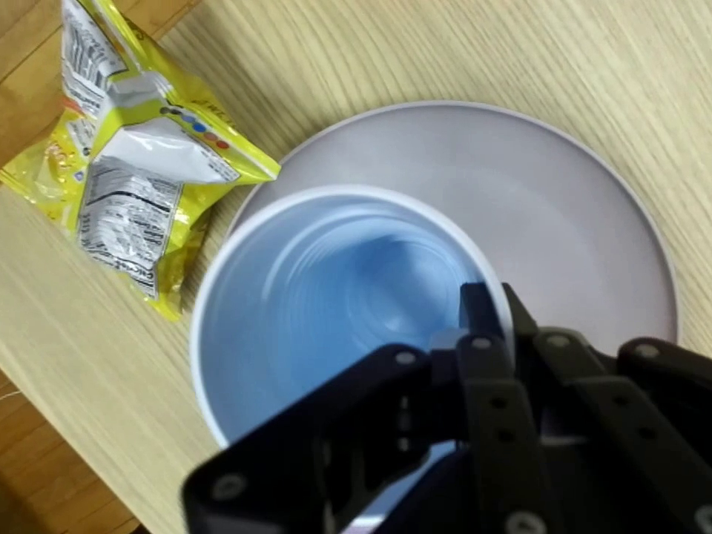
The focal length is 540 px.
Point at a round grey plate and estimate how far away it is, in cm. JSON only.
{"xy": [548, 210], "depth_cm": 29.8}
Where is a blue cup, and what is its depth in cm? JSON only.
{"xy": [340, 271], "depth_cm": 24.0}
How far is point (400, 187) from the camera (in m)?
0.302
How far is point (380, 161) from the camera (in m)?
0.299
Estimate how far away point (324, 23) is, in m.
0.291
